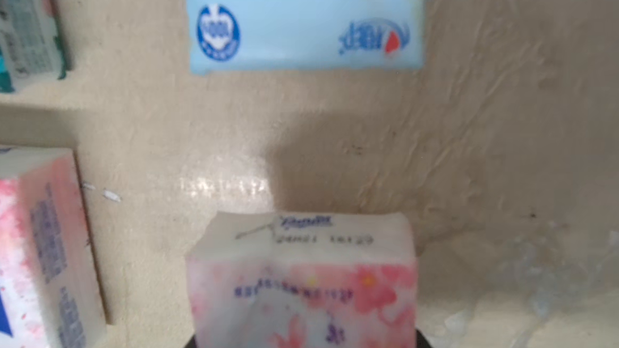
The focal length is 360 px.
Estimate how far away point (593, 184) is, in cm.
9.7
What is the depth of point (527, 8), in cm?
8.8
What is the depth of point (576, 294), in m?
0.11
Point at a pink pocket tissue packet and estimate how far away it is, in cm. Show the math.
Pixel: (303, 300)
Opposite edges: (195, 340), (415, 340)
Apparent size = 415 - 195 = 220 px
Real size ≈ 4.6 cm
Distance from the camera = focal length * real size / apparent size = 360 * 4.6 / 220 = 7.5 cm
